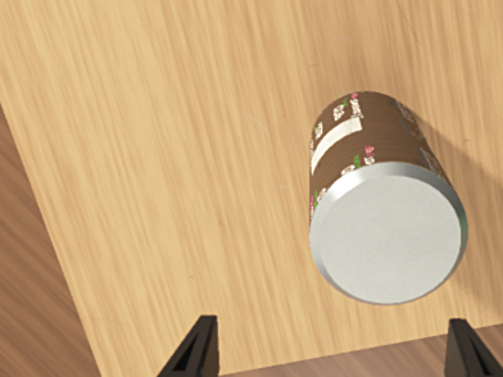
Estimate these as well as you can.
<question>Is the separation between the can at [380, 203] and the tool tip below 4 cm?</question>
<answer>no</answer>
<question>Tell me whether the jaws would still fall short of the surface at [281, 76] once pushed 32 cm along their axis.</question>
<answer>no</answer>
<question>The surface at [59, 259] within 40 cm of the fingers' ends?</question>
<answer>yes</answer>
